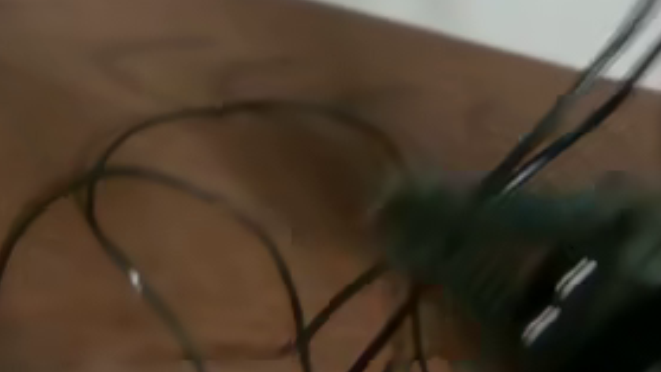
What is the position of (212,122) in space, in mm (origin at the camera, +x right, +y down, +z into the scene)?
(-87, -47, 556)

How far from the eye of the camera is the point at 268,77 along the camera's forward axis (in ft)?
1.976

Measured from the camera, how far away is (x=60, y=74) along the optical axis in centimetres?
50.7

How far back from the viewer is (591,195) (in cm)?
27.7

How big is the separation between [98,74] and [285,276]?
192 millimetres

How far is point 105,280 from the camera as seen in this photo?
0.462 m

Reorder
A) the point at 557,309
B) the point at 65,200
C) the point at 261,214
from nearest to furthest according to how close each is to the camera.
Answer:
1. the point at 557,309
2. the point at 65,200
3. the point at 261,214

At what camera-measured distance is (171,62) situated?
0.561 meters

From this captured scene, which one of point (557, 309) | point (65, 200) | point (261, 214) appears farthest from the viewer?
point (261, 214)

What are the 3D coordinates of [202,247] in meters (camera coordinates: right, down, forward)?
(-0.086, 0.041, 0.509)

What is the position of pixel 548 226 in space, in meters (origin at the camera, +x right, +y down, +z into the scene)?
(0.070, 0.013, 0.265)

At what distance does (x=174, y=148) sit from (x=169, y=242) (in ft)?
0.236

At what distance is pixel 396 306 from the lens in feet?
1.871

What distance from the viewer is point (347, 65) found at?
25.69 inches

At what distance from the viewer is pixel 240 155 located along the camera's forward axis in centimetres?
55.7

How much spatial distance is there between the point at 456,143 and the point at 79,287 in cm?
35.5

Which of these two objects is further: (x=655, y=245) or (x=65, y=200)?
(x=65, y=200)

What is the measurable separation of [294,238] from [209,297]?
0.084m

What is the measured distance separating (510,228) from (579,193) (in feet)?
0.102

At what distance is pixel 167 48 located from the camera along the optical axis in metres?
0.564

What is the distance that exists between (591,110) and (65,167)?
1.734 feet
